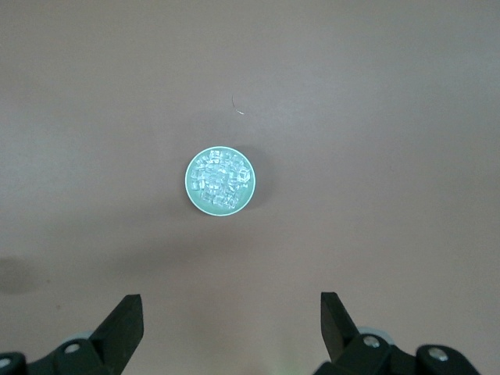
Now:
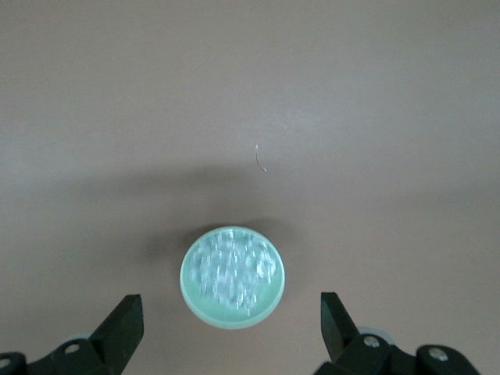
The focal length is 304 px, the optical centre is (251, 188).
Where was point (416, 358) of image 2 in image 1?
on the gripper
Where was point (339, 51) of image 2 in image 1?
[285, 25]
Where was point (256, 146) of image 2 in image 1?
[232, 95]
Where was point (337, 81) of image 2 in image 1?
[285, 46]
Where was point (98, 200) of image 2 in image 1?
[125, 139]
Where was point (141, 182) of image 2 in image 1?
[154, 125]
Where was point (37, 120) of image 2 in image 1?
[80, 85]
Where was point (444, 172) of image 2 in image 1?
[365, 106]
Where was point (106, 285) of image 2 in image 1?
[133, 200]
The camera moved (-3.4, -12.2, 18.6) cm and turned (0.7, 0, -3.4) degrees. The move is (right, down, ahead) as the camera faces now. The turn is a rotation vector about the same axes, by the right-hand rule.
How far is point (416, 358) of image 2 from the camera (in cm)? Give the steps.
In image 1: it moves with the camera, so can't triangulate
Estimated depth ≈ 9.9 cm
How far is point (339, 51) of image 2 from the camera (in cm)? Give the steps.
In image 1: (285, 25)
Lens distortion: small
Corrected for the turn = (285, 25) rotated by (-0.7, 0, 3.4) degrees = (294, 32)
Parallax in x = 294 − 339 = -45 px
Pixels from centre = 294 − 251 = 43 px
Depth = (focal length × move right − pixels from centre × move ahead) / parallax = (304 × (-3.4) − 43 × 18.6) / (-45) = (-1033.6 − 799.8) / (-45) = -1833.4 / (-45) = 40.7 cm
